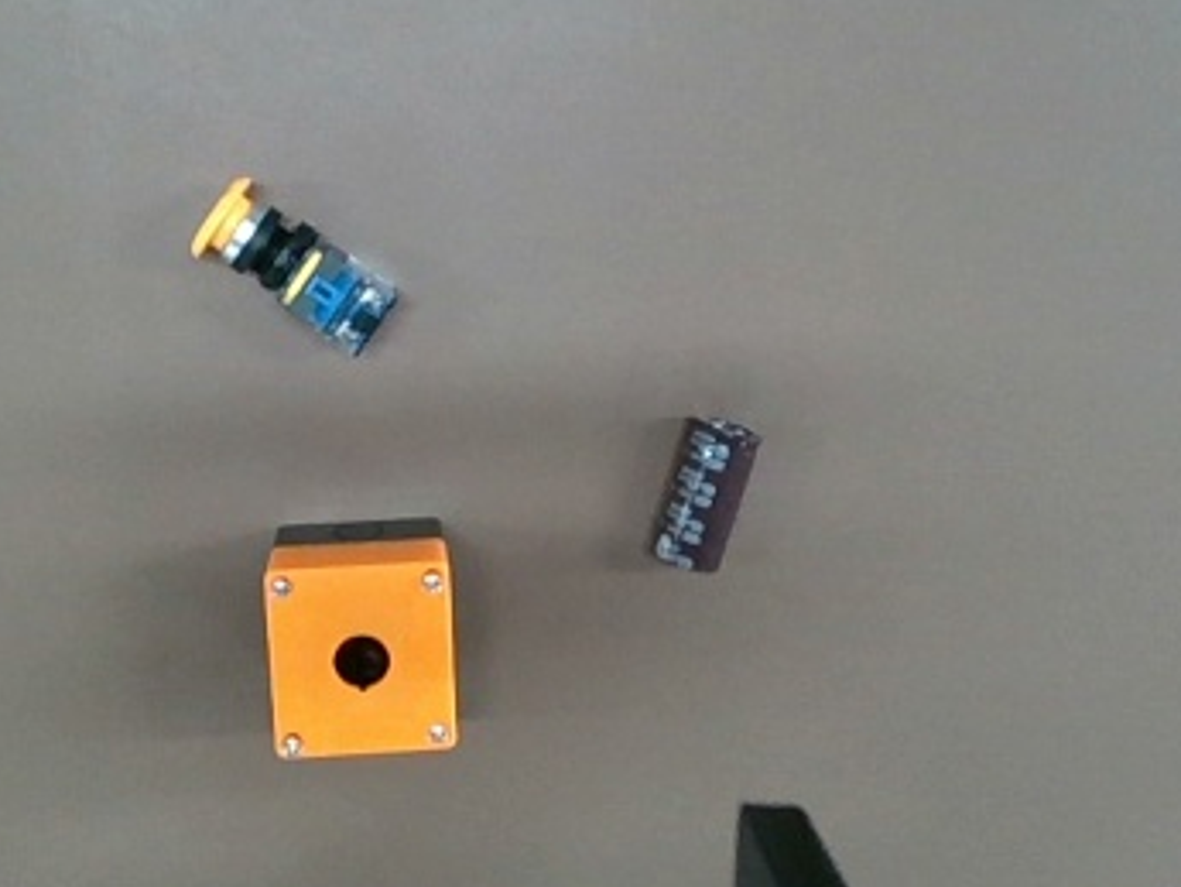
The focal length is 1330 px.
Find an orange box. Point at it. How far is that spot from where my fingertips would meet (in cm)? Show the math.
Where the fingertips would meet: pixel (359, 837), depth ≈ 16.4 cm
Orange box: pixel (357, 597), depth ≈ 51.4 cm
Forward = object depth − fingertip depth = 51.4 − 16.4 = 35.0 cm
Right of the fingertips ≈ -2.4 cm
Down from the fingertips ≈ 3.4 cm
Distance = √(forward² + right² + down²) = √(35.0² + (-2.4)² + 3.4²) = 35.2 cm
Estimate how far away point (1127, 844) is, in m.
0.613
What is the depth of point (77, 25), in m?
0.532
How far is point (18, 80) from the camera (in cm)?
53.5
